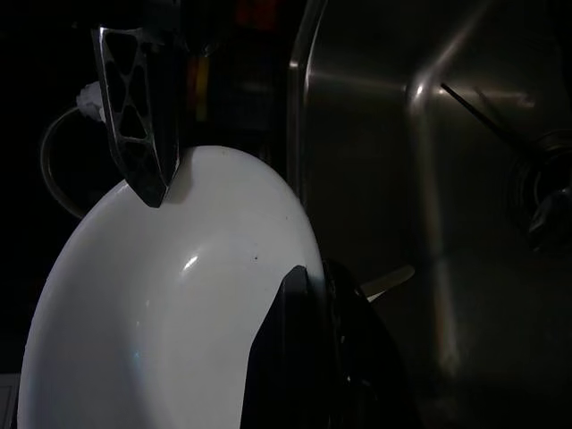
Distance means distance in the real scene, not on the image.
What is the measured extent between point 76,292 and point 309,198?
33.7 cm

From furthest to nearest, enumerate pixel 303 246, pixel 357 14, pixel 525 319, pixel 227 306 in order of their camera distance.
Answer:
pixel 357 14
pixel 525 319
pixel 227 306
pixel 303 246

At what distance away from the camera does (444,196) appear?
1.509 ft

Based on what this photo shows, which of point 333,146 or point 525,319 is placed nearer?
point 525,319

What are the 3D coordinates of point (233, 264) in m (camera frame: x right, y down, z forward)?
(-0.022, 0.021, 0.147)

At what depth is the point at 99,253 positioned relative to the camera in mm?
161

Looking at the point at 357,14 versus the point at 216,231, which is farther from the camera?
the point at 357,14

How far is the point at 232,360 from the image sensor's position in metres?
0.138

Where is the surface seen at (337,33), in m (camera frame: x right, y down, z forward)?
(0.062, -0.228, 0.459)

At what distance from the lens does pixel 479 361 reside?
0.385 meters

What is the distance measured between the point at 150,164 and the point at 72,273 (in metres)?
0.064

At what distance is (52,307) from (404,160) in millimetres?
451

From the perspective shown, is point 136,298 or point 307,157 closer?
point 136,298

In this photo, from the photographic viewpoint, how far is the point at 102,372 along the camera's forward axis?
15.9 centimetres

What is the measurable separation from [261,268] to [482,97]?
15.98 inches

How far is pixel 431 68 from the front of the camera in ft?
1.573

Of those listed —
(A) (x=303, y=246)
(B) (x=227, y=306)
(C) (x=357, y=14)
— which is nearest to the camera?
(A) (x=303, y=246)

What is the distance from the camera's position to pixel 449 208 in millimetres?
451

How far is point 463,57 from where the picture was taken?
441mm

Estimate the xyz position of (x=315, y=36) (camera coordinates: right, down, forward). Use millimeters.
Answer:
(35, -230, 471)

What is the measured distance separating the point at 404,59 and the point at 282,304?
18.93 inches

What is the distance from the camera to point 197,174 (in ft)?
0.461
